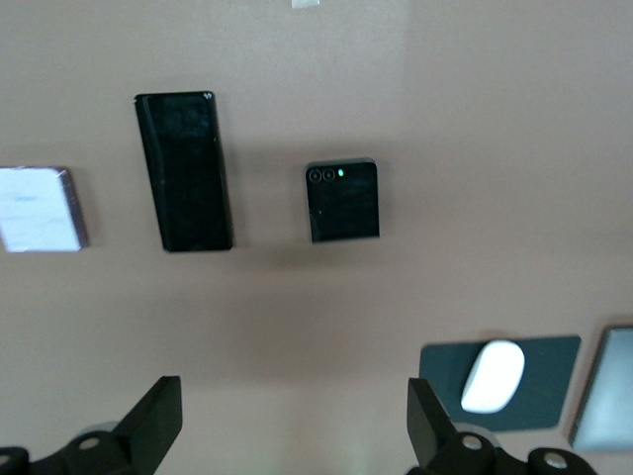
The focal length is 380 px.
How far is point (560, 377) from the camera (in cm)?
49.9
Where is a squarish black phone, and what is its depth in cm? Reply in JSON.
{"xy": [341, 187], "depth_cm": 38.0}
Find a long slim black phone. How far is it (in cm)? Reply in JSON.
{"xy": [176, 121], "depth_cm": 35.4}
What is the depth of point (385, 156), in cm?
38.1
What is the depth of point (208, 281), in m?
0.426
